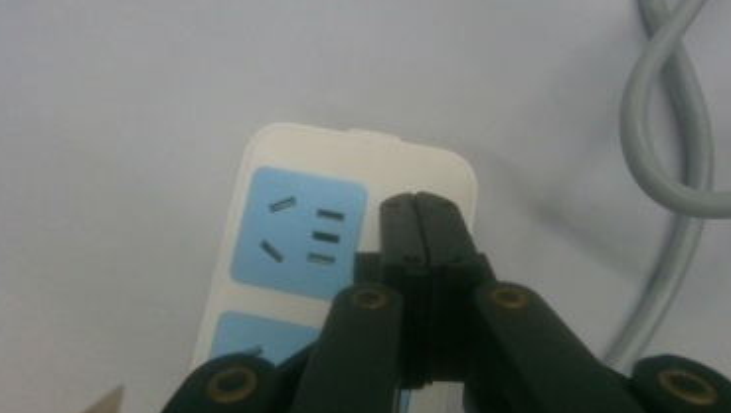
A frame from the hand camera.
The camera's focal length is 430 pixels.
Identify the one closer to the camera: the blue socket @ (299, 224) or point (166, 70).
the blue socket @ (299, 224)
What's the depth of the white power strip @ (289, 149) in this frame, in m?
roughly 0.130 m
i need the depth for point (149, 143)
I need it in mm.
roughly 162 mm
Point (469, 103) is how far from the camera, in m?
roughly 0.159 m
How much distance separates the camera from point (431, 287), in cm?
roughly 7.9 cm
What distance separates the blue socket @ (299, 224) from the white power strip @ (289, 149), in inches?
roughly 0.9 in
